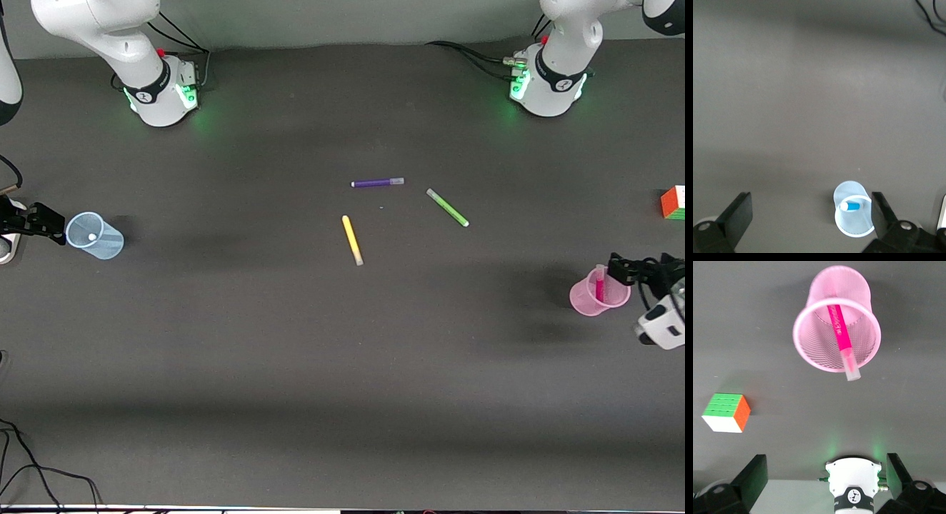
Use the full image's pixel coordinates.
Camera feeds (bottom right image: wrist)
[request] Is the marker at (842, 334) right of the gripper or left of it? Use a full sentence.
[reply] The marker at (842, 334) lies to the gripper's right.
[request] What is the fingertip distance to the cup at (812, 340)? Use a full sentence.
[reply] Measured at the fingertips, my distance to the cup at (812, 340) is 0.156 m.
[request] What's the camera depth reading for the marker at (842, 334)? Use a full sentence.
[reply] In this image, the depth of the marker at (842, 334) is roughly 0.228 m.
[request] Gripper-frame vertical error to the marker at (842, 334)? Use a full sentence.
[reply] Viewed through the wrist-mounted camera, the marker at (842, 334) is displaced vertically from the gripper's boresight by 0.118 m up.
